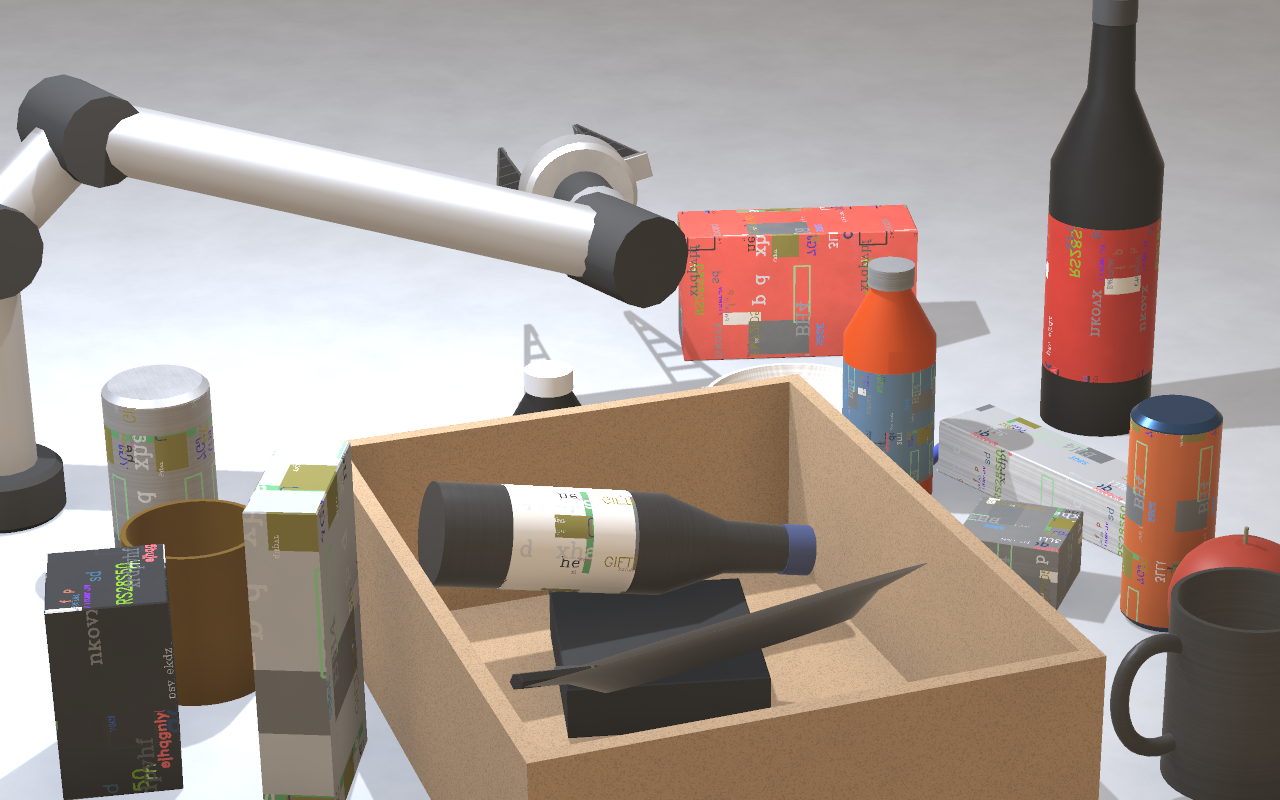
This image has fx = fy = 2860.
Which one's nearer, the can near (157, 439) or the plate near (729, 637)? -> The closer one is the plate.
Which one's nearer, the box near (1032, 542) or the surface at (309, 94)? -> The closer one is the box near (1032, 542).
Which one's nearer, the surface at (972, 702) or the surface at (1013, 474)? -> The closer one is the surface at (972, 702).
Which one's nearer, the surface at (118, 764) or the surface at (538, 130)? -> The closer one is the surface at (118, 764).
Say the depth of the surface at (388, 641). -> Roughly 1.58 meters.
How far is the surface at (946, 534) from where the picture was taken? -> About 1.56 meters from the camera.
